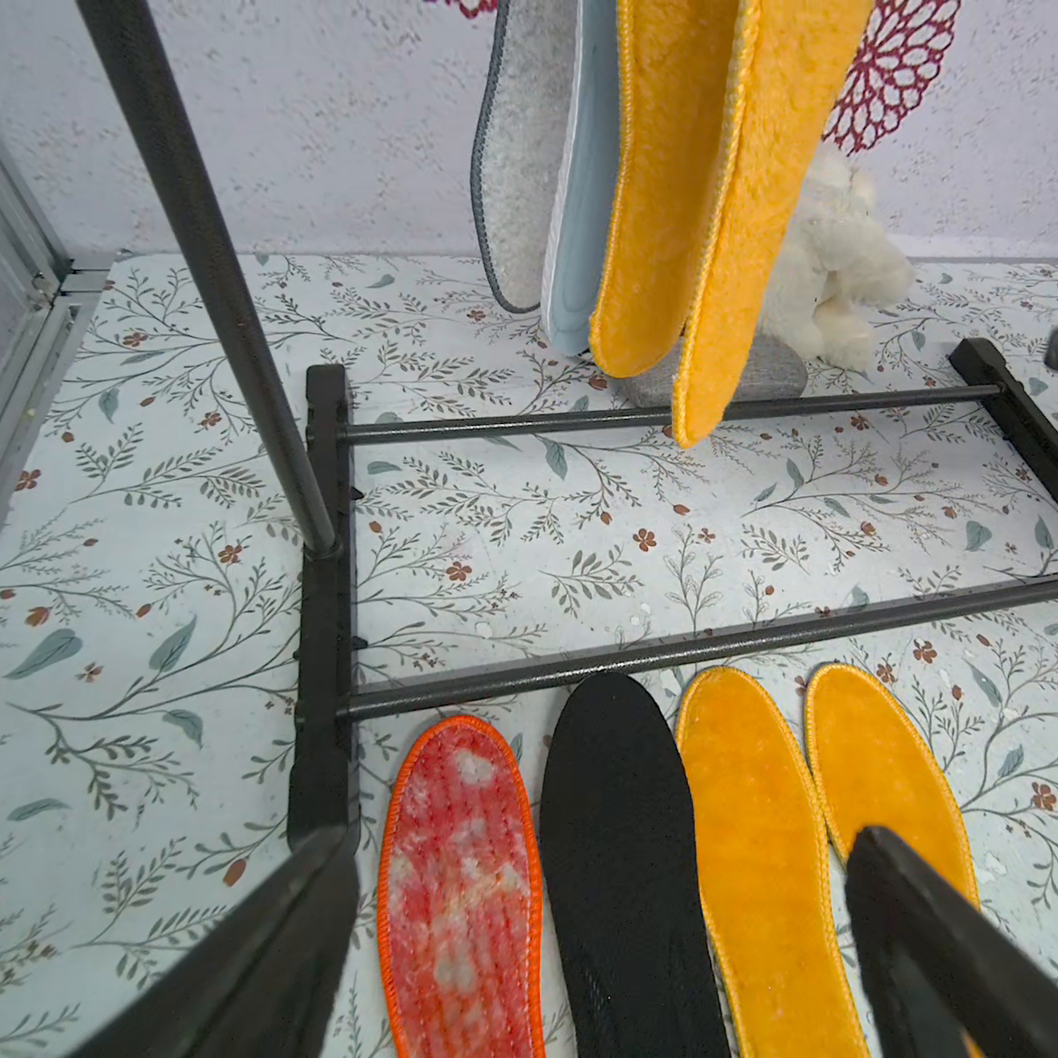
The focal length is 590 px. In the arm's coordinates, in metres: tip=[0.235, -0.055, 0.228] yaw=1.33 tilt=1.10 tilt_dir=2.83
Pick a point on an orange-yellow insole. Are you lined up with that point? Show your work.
Orange-yellow insole: at (755, 799)
Where the gripper would land if lowered straight down: (558, 939)
Error right in the picture ≈ 0.099 m
Error up in the picture ≈ 0.057 m
Picture right, in the arm's axes = (cos(yaw), sin(yaw)) = (cos(1.33), sin(1.33)) = (0.238, 0.971)
Picture up, in the arm's axes = (-sin(yaw), cos(yaw)) = (-0.971, 0.238)
Move = error right · picture right + error up · picture up = 0.099 · (0.238, 0.971) + 0.057 · (-0.971, 0.238) = (-0.032, 0.110) m
Goal = tip + move = (0.235, -0.055) + (-0.032, 0.110) = (0.203, 0.055) m
Distance to move = √((-0.032)² + 0.110²) = 0.115 m
Lined up (within 0.02 m)? 0.115 ≥ 0.02, so no
